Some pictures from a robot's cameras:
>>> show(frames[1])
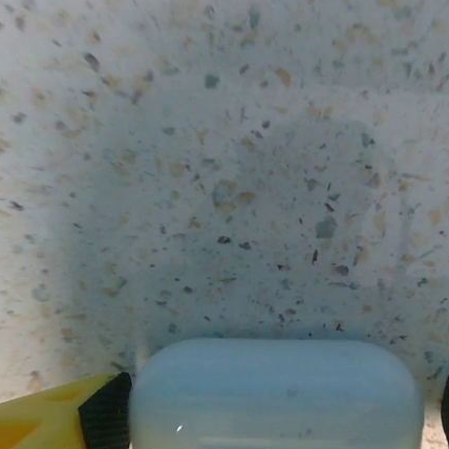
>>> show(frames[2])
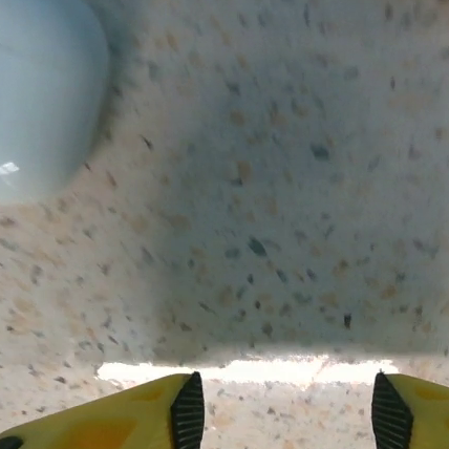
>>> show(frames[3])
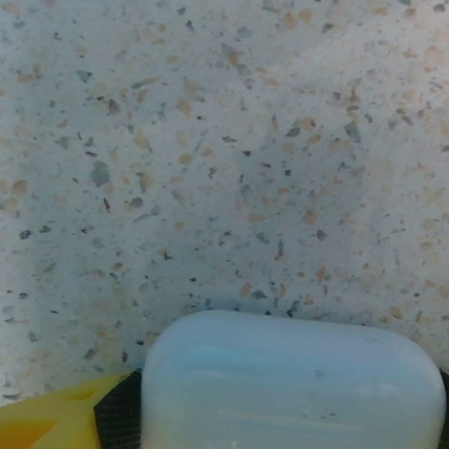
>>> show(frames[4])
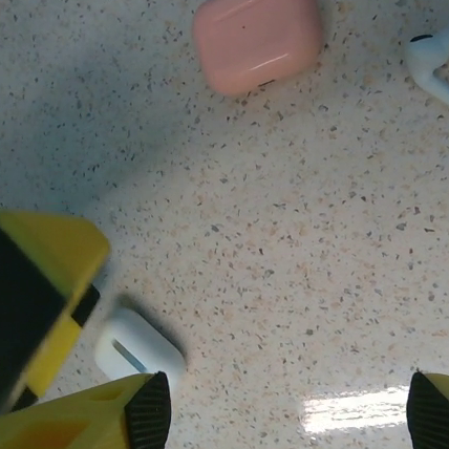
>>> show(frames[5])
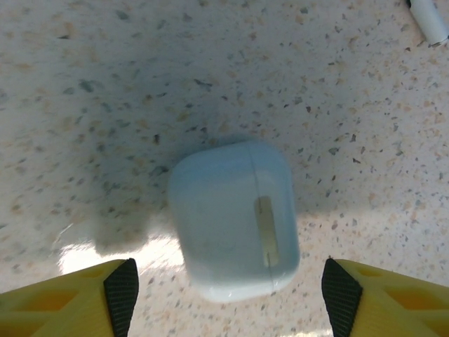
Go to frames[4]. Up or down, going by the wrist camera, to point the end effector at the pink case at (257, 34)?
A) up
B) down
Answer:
A
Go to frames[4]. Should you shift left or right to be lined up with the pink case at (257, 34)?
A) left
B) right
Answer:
A
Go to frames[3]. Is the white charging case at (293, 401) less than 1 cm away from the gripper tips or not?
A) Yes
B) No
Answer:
B
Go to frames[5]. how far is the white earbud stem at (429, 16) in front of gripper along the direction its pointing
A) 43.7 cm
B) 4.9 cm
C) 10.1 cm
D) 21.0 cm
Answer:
B
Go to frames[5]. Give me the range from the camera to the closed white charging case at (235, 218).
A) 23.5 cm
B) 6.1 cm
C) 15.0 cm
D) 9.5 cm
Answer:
D
